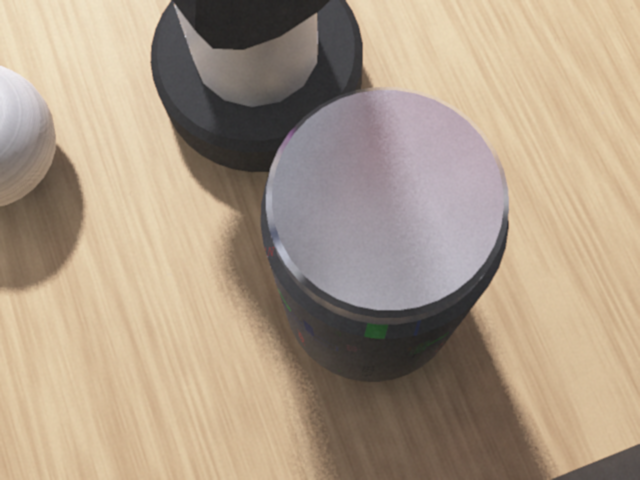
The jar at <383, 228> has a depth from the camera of 0.264 metres.
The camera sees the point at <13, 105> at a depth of 0.381 metres.
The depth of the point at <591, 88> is 0.438 metres.
